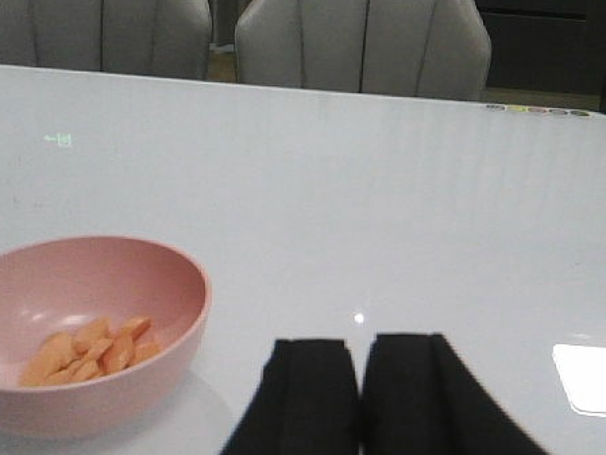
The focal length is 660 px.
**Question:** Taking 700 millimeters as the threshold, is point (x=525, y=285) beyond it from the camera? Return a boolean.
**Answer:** false

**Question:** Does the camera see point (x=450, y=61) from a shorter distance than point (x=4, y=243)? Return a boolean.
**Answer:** false

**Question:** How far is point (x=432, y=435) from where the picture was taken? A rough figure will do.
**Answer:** approx. 84 millimeters

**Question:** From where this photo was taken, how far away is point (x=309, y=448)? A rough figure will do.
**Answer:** approx. 82 millimeters

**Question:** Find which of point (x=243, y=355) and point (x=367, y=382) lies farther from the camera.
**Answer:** point (x=243, y=355)

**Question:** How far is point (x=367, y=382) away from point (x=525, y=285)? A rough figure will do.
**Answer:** approx. 431 millimeters

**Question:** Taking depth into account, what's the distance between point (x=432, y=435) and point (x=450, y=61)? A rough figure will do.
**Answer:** approx. 1226 millimeters

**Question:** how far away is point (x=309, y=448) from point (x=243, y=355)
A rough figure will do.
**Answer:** approx. 334 millimeters

